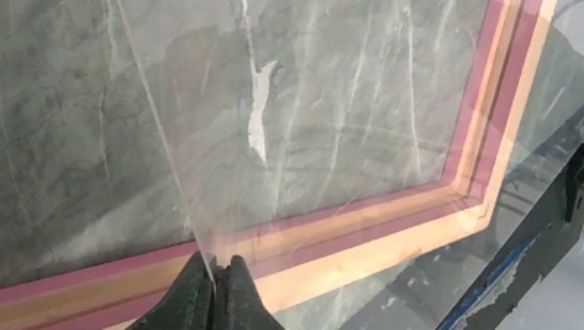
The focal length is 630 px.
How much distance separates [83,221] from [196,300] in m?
0.061

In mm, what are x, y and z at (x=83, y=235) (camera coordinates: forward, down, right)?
(157, 18, -53)

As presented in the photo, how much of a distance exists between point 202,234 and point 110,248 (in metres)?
0.033

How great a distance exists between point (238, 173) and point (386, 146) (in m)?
0.080

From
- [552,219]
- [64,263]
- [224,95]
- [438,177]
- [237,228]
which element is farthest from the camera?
[552,219]

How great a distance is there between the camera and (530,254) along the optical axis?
42.8 cm

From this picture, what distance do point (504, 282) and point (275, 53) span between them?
276 millimetres

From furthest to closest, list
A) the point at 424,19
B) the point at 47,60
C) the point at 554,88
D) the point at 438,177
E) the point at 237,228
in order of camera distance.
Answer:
1. the point at 554,88
2. the point at 438,177
3. the point at 424,19
4. the point at 237,228
5. the point at 47,60

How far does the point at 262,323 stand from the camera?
0.321ft

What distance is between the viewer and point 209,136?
0.179 metres

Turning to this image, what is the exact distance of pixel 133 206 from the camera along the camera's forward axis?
0.166 meters

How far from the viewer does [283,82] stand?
19.5 centimetres

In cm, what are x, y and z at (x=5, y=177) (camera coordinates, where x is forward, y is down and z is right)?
(13.6, 0.3, -6.4)

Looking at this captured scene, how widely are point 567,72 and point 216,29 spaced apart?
27.3cm

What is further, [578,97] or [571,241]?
[571,241]

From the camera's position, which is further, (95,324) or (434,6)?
(434,6)

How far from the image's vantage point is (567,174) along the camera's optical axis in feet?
1.415

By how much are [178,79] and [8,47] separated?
0.047 meters

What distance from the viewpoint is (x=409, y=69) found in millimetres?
246

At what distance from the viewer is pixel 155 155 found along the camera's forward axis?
0.546ft

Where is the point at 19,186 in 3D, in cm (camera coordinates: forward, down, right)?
(13.9, 0.5, -6.2)

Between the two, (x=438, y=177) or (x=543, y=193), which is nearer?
(x=438, y=177)

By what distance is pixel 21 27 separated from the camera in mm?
128
